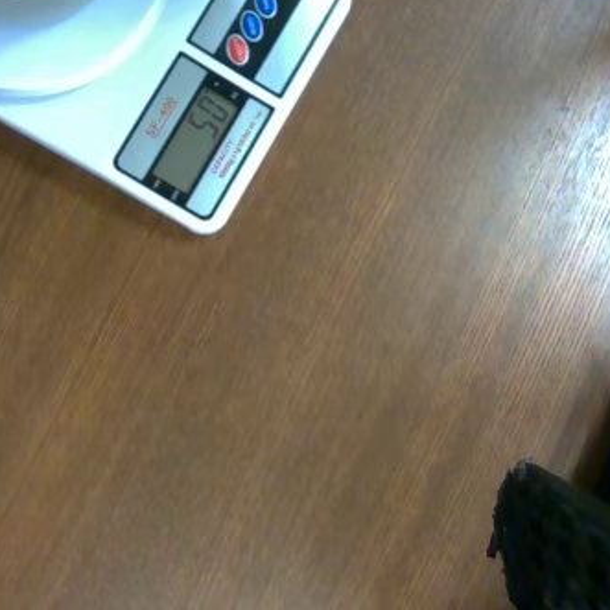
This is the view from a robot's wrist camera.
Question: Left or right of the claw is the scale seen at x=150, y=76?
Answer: Left.

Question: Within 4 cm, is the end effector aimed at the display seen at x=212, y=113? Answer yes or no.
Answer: Yes.

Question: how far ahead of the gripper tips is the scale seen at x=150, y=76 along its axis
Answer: 9 in.

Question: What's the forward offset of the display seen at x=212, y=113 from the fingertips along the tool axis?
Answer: 9 in.

